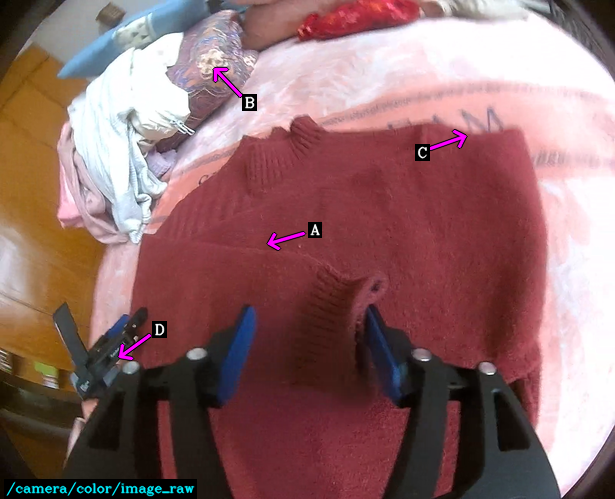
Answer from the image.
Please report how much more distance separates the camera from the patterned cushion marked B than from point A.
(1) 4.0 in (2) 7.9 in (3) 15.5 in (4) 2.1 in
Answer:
1
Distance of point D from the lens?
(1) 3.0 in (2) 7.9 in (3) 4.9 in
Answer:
2
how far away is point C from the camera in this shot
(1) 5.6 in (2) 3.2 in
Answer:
1
